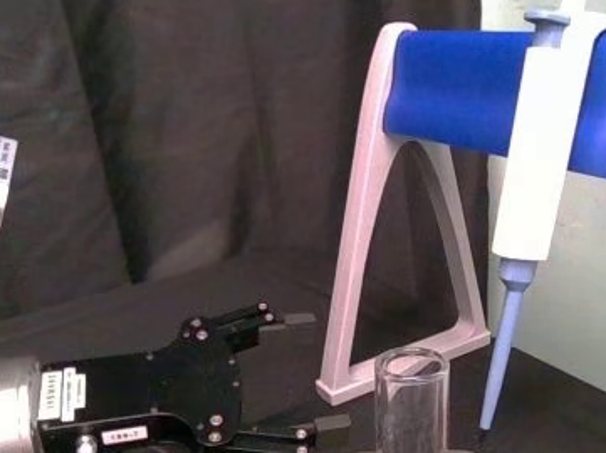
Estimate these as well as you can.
Of the pair point column 106, row 111 and the test tube at column 412, row 428, the one farther out is point column 106, row 111.
The Euclidean distance from the test tube at column 412, row 428 to point column 420, row 413 measures 0.004 m.
The direct distance between point column 338, row 388 and point column 301, row 160 works out to 0.375 m.
Between point column 183, row 374 and point column 73, row 299, the one lying at greater depth is point column 73, row 299.
The range from the camera to point column 546, row 190 is 0.313 m.
Measured from the camera, point column 338, row 388 is 0.516 m away.
